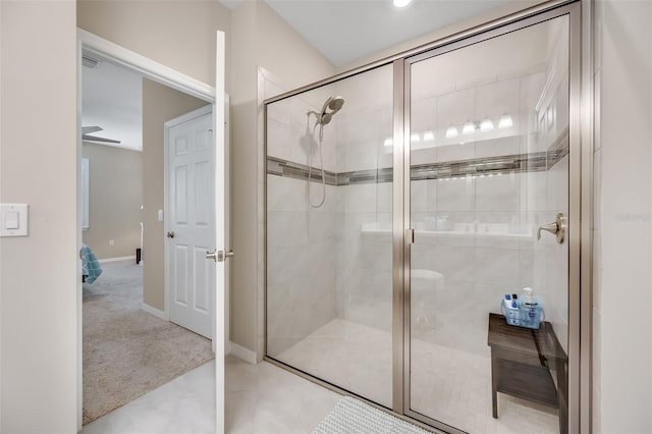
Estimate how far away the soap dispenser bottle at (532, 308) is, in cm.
152.0
